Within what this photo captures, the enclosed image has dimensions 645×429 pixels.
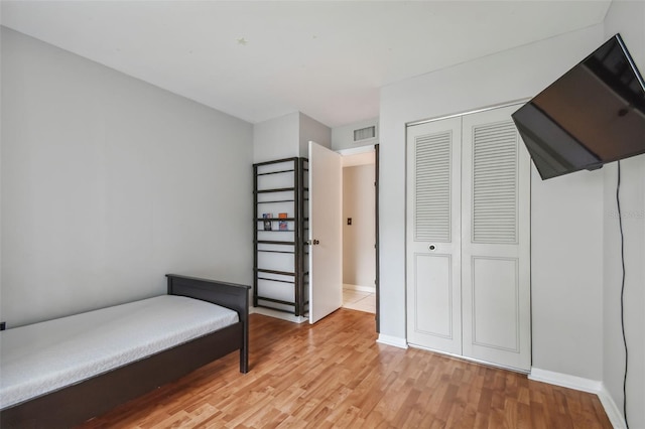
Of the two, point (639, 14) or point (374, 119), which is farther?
point (374, 119)

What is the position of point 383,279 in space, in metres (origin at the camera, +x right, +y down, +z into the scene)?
(0.62, 0.66, 2.76)

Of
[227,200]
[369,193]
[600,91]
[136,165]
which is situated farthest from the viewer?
[369,193]

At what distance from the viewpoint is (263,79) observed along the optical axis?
104 inches

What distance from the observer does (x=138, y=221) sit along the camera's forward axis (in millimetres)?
2561

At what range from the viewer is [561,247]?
2.01 m

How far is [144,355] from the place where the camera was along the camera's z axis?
1.67m

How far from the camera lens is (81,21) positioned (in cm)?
185

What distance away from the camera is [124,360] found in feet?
5.17

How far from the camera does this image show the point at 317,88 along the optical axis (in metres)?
2.82

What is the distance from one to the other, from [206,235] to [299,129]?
67.0 inches

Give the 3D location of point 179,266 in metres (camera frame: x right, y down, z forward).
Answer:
(-1.51, 0.55, 2.90)

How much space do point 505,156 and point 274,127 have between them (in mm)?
2627

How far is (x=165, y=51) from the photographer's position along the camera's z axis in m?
2.18

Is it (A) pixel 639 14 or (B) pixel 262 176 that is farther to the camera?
(B) pixel 262 176

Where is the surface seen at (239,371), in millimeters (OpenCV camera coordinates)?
(-677, 1276, 2229)

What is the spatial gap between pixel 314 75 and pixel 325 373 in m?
2.61

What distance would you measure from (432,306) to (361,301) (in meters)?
1.74

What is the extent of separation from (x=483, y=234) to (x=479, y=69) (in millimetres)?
1384

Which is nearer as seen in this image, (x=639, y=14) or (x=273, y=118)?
(x=639, y=14)

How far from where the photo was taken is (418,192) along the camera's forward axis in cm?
260

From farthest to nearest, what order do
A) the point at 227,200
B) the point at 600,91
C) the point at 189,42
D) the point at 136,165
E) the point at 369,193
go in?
the point at 369,193
the point at 227,200
the point at 136,165
the point at 189,42
the point at 600,91

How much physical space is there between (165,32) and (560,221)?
318cm
